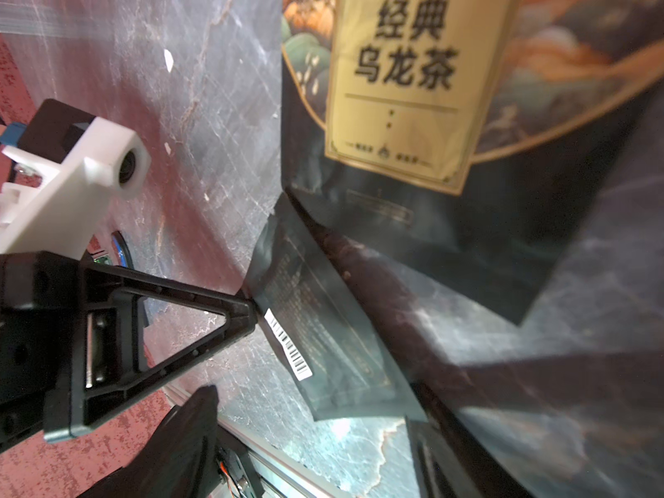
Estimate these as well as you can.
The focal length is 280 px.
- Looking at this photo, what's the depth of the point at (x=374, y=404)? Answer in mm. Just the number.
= 113
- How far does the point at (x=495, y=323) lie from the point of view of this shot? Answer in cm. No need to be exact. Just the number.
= 7
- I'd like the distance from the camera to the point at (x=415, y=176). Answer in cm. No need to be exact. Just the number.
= 7
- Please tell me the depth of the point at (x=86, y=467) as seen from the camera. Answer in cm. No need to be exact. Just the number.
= 47
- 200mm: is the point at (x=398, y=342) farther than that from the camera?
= No
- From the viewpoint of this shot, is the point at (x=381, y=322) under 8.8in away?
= Yes
